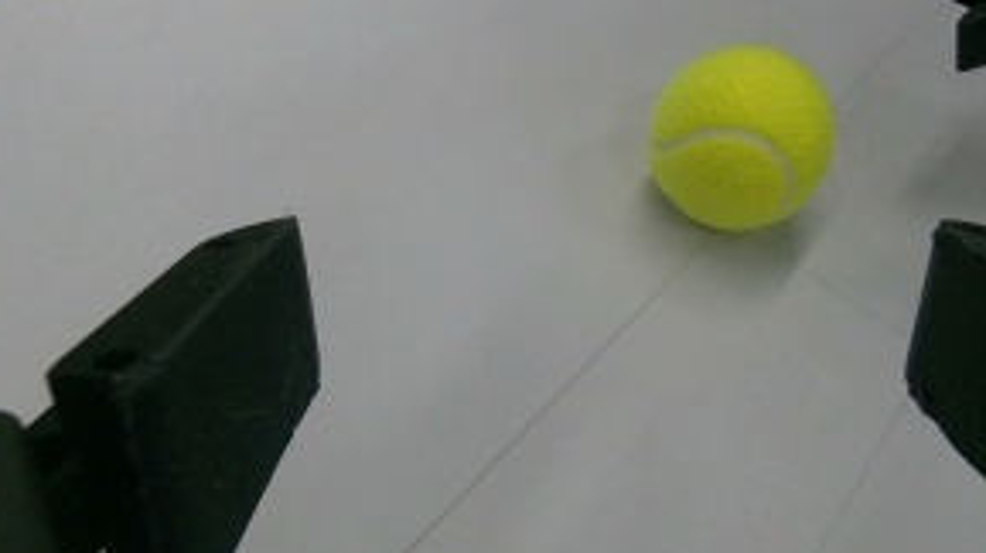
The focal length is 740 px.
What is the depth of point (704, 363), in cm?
25.8
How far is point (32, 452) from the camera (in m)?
0.066
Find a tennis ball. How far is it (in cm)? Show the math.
Position in the image: (745, 110)
Edge pixels: (742, 46), (742, 227)
Size in pixels = 227 - 46 = 181 px
True size: about 6.2 cm
Depth = focal length * true size / size in pixels = 740 * 6.2 / 181 = 25.3 cm
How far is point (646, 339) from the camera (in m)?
0.259
